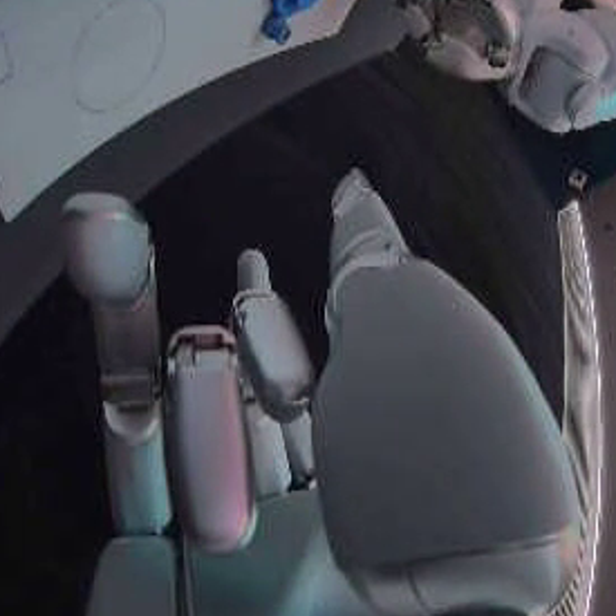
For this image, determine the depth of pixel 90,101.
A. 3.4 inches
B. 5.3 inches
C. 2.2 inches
B
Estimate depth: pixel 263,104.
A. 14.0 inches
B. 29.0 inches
A
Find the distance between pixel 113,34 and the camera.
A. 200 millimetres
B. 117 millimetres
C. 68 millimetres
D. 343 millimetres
B
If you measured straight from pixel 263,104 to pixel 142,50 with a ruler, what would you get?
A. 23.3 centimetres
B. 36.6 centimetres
A
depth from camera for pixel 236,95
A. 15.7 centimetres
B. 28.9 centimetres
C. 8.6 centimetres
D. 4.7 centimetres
B
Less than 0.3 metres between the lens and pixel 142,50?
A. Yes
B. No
A
